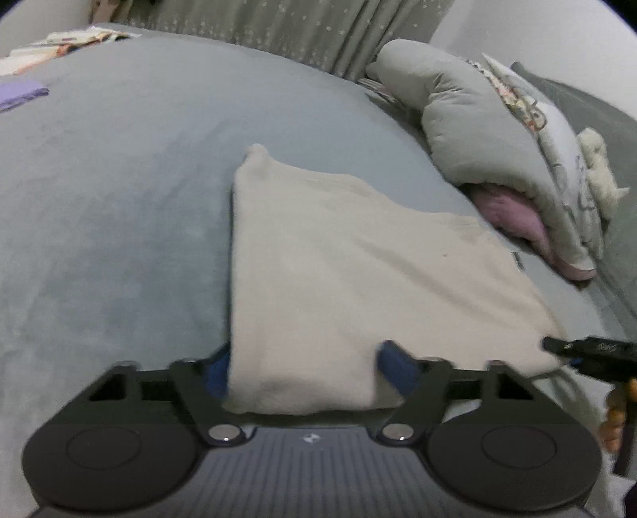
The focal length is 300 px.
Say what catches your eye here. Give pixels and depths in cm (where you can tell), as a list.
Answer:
- cream garment (338, 259): 20.7 cm
- purple cloth (22, 93)
- grey-blue bed sheet (119, 199): 17.6 cm

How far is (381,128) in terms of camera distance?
62.7 centimetres

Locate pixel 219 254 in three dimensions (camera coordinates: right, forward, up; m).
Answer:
(-0.060, 0.184, 0.014)

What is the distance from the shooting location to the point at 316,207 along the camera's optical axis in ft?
0.791

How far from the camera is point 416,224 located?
28.7cm

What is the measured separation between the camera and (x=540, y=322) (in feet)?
0.853

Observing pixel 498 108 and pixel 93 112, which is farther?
pixel 498 108

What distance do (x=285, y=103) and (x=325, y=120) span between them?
8.4cm

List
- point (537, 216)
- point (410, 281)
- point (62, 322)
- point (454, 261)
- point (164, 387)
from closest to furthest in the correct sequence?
point (164, 387) < point (62, 322) < point (410, 281) < point (454, 261) < point (537, 216)

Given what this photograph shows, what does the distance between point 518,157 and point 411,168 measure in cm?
23.6

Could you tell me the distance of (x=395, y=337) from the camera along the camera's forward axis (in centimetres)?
17.5

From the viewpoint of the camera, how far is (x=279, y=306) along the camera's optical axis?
0.159 meters

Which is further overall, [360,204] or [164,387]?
[360,204]

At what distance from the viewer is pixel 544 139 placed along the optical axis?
1.584 feet

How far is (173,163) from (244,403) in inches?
8.26

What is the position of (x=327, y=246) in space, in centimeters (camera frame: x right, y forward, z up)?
(1.1, 21.2, 2.1)

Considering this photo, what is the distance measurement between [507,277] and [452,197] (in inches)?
10.20

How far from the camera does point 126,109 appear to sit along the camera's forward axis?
272 millimetres
